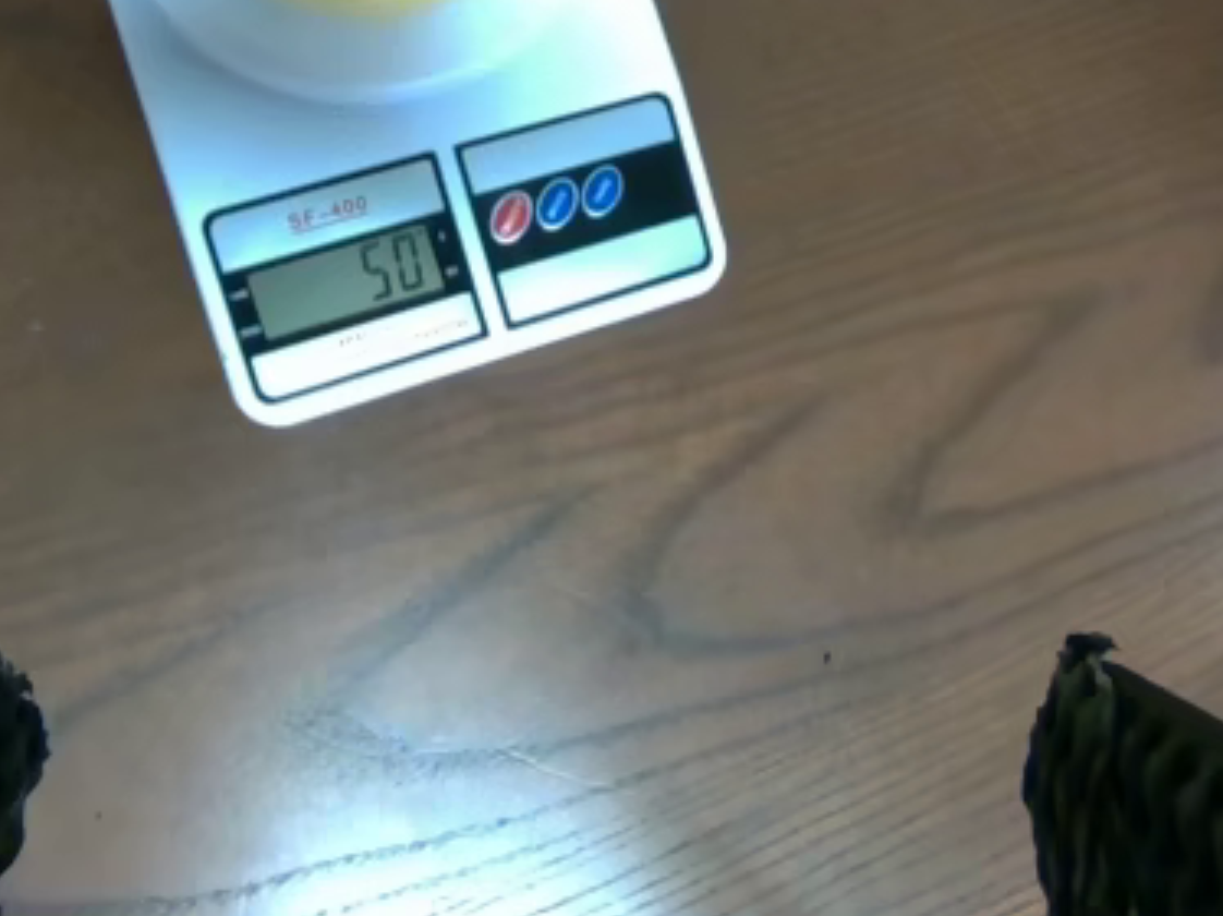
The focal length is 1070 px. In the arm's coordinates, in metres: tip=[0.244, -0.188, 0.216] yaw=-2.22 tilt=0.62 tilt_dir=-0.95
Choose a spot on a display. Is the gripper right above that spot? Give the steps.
Display: pixel (380, 273)
Going straight down, the gripper lands at: (378, 556)
Gap right in the picture ≈ -0.002 m
Gap up in the picture ≈ 0.081 m
Picture right, in the arm's axes = (cos(yaw), sin(yaw)) = (cos(-2.22), sin(-2.22)) = (-0.605, -0.797)
Picture up, in the arm's axes = (-sin(yaw), cos(yaw)) = (0.797, -0.605)
Move = gap right * picture right + gap up * picture up = -0.002 * (-0.605, -0.797) + 0.081 * (0.797, -0.605) = (0.066, -0.047) m
New position = tip + move = (0.244, -0.188) + (0.066, -0.047) = (0.310, -0.235) m
Length of the move = sqrt(0.066^2 + (-0.047)^2) = 0.081 m
Lined up (within 0.02 m)? 0.081 >= 0.02, so no
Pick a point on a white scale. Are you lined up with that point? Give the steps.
White scale: pixel (446, 211)
Going straight down, the gripper lands at: (378, 556)
Gap right in the picture ≈ 0.014 m
Gap up in the picture ≈ 0.100 m
Picture right, in the arm's axes = (cos(yaw), sin(yaw)) = (cos(-2.22), sin(-2.22)) = (-0.605, -0.797)
Picture up, in the arm's axes = (-sin(yaw), cos(yaw)) = (0.797, -0.605)
Move = gap right * picture right + gap up * picture up = 0.014 * (-0.605, -0.797) + 0.100 * (0.797, -0.605) = (0.071, -0.072) m
New position = tip + move = (0.244, -0.188) + (0.071, -0.072) = (0.315, -0.260) m
Length of the move = sqrt(0.071^2 + (-0.072)^2) = 0.101 m
Lined up (within 0.02 m)? 0.101 >= 0.02, so no
